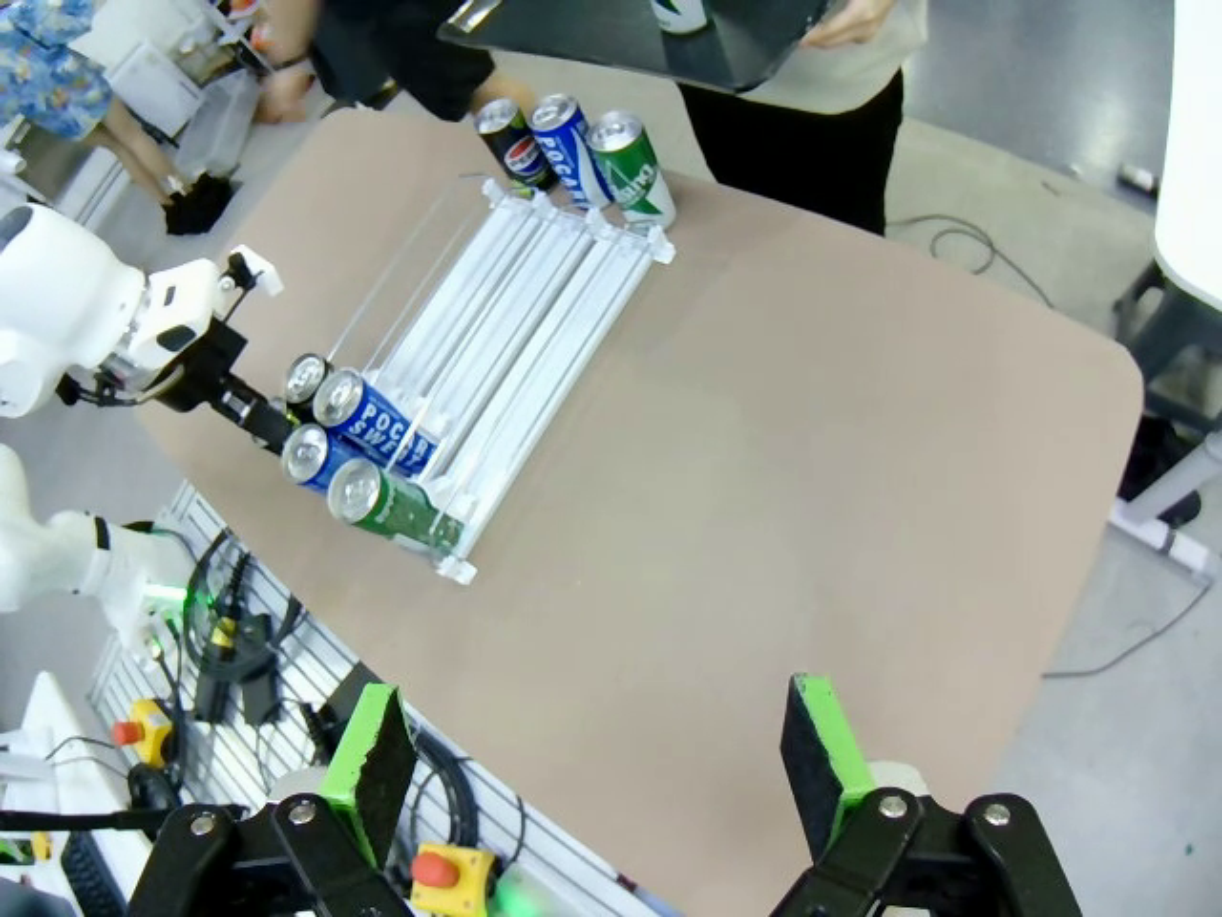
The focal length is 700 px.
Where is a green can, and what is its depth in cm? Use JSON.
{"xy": [375, 501], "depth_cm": 50.8}
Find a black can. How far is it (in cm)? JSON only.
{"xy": [503, 128], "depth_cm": 64.3}
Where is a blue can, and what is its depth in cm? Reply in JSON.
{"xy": [312, 457], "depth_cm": 54.0}
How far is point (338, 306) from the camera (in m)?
0.796
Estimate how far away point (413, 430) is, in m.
0.618
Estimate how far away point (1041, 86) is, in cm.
155.8
